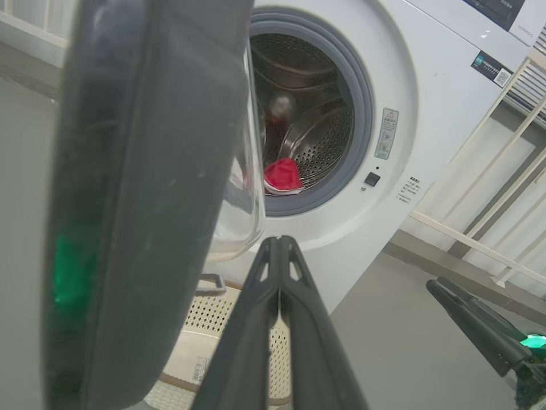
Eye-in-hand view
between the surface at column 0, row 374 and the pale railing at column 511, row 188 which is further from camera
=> the pale railing at column 511, row 188
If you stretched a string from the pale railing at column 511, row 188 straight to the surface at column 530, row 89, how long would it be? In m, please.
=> 0.449 m
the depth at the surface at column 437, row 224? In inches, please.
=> 53.7 in
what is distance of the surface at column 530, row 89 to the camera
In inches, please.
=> 45.3 in
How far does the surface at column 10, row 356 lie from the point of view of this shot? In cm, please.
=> 40.3 cm
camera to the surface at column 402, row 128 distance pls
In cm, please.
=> 42.9 cm
